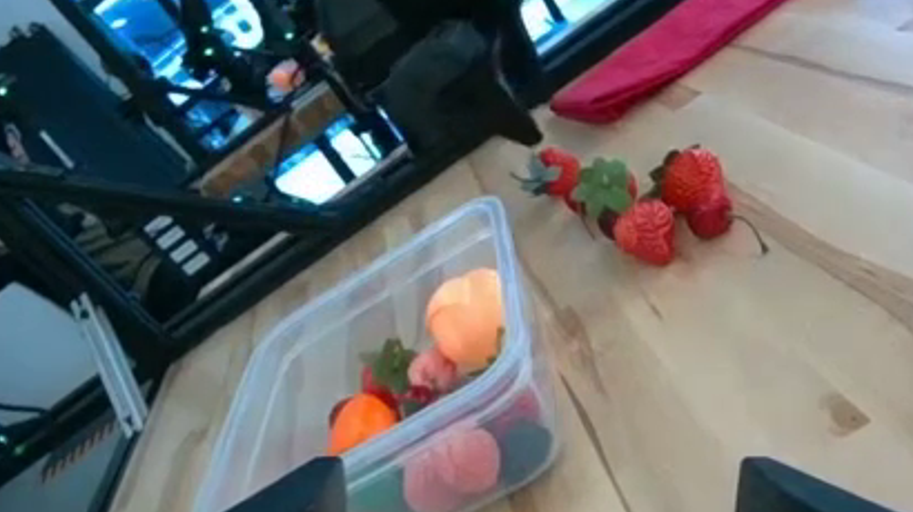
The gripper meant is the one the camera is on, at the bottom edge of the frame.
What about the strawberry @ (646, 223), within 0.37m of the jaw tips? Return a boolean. True
